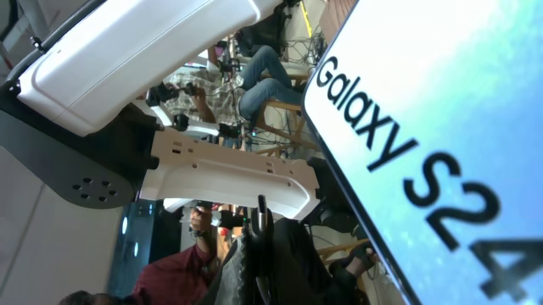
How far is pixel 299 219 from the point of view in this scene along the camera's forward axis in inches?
13.72

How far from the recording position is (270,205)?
0.324 meters

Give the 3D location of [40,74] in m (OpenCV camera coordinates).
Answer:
(-0.145, -0.049, 0.173)

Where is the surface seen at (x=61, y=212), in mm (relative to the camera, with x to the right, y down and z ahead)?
(-2703, 799, 3551)

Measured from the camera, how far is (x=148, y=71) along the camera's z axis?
0.600ft

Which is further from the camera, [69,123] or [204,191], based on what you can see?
[204,191]

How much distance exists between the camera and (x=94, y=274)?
3.462 meters

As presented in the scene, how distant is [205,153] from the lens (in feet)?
0.918

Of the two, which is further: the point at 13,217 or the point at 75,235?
the point at 75,235

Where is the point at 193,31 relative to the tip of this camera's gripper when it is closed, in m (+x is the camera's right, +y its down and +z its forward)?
(-0.047, -0.109, 0.074)

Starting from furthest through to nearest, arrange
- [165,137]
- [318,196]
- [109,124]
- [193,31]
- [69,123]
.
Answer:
[318,196], [165,137], [109,124], [69,123], [193,31]

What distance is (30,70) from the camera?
0.580ft

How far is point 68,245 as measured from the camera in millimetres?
3456

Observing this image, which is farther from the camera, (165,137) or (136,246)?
(136,246)

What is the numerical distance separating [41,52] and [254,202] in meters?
0.226

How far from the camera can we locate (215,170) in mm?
276

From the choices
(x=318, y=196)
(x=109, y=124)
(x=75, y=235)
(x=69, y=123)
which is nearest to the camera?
(x=69, y=123)

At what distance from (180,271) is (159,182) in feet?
5.225

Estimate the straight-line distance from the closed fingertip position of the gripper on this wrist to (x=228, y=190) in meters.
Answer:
0.204

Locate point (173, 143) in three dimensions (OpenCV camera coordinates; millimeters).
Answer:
(-93, -7, 269)

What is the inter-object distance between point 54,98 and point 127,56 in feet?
0.197

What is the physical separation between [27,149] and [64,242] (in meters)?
4.206

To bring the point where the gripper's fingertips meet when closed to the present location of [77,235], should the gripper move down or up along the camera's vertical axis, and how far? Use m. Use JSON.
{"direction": "down", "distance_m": 1.060}

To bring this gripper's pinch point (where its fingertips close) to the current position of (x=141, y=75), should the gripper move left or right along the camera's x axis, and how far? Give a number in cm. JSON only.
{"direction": "left", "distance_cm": 8.6}

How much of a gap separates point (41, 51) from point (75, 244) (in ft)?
13.934

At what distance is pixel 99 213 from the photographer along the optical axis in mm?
3764

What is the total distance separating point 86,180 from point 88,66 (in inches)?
4.05
